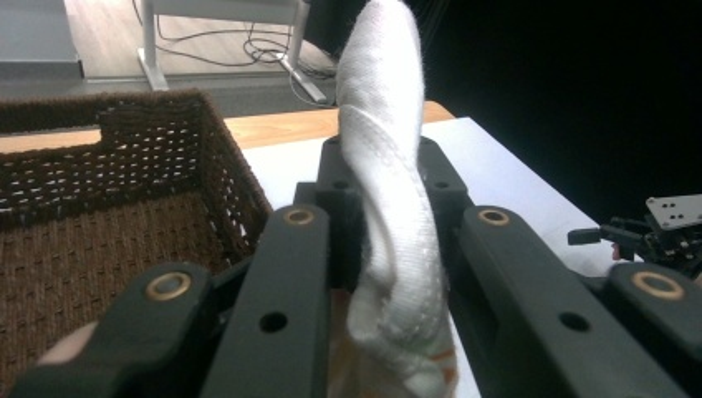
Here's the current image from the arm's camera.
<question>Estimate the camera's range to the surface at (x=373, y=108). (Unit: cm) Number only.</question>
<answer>9.1</answer>
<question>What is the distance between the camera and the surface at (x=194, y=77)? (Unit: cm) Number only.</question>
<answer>181.0</answer>
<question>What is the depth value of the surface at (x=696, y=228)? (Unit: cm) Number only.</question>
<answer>40.0</answer>
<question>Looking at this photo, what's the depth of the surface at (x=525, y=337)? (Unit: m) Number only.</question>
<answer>0.055</answer>
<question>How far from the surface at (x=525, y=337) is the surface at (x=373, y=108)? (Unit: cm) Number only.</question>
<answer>6.1</answer>
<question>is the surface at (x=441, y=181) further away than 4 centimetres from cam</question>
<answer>Yep.</answer>
